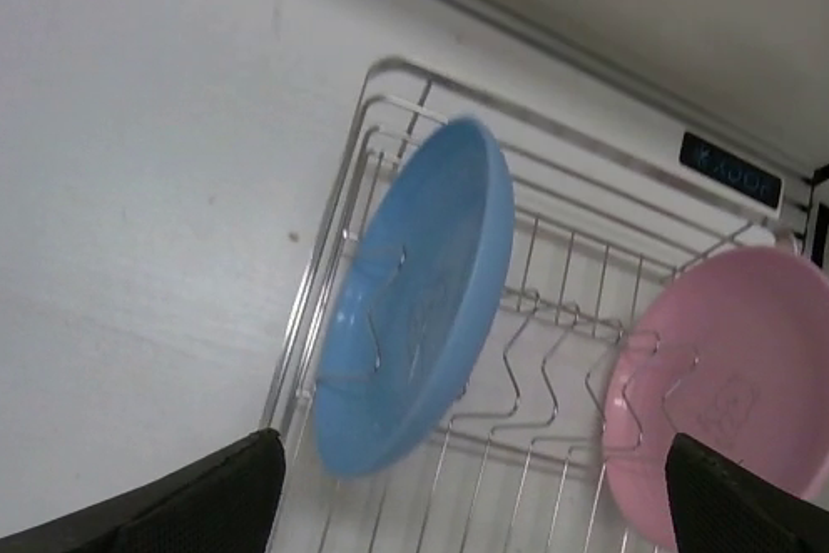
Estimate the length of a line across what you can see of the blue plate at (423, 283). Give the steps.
Physical span ≈ 17.6 cm
Edges: (352, 475), (483, 126)
Span in pixels = √((483 − 352)² + (475 − 126)²) = 373 px
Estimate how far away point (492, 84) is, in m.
0.501
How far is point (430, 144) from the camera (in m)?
0.363
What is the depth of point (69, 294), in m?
0.388
